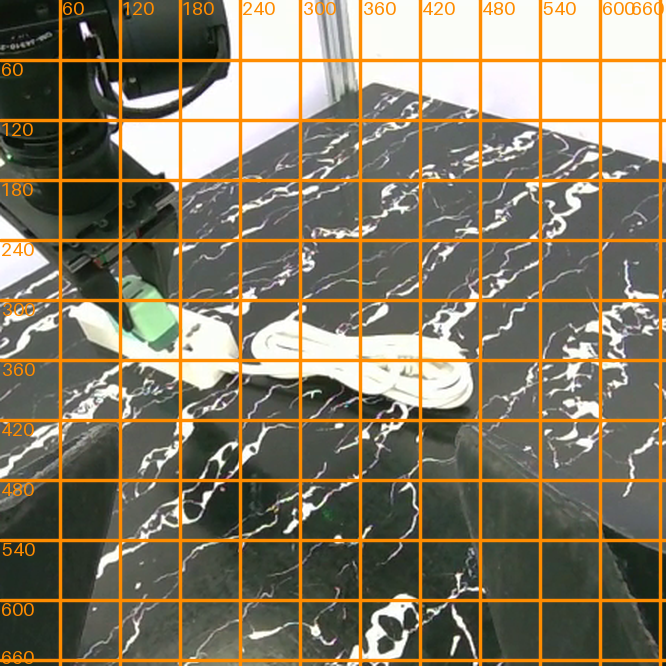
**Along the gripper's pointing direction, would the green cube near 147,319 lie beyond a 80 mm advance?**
yes

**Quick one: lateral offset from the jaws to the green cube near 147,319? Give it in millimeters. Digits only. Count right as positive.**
-98

